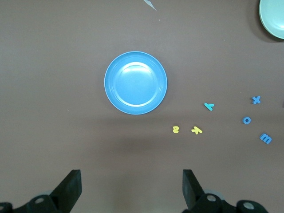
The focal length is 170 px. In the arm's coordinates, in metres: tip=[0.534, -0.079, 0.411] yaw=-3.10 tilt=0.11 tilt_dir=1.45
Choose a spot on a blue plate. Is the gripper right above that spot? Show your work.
Blue plate: at (136, 83)
Spot straight below the gripper: (142, 102)
Error right in the picture ~ -0.019 m
Error up in the picture ~ 0.061 m
Picture right, in the arm's axes = (cos(yaw), sin(yaw)) = (cos(-3.10), sin(-3.10)) = (-0.999, -0.042)
Picture up, in the arm's axes = (-sin(yaw), cos(yaw)) = (0.042, -0.999)
Move = error right * picture right + error up * picture up = -0.019 * (-0.999, -0.042) + 0.061 * (0.042, -0.999) = (0.022, -0.060) m
New position = tip + move = (0.534, -0.079) + (0.022, -0.060) = (0.556, -0.139) m
Distance to move = sqrt(0.022**2 + (-0.060)**2) = 0.064 m
Lined up (within 0.02 m)? 0.064 >= 0.02, so no
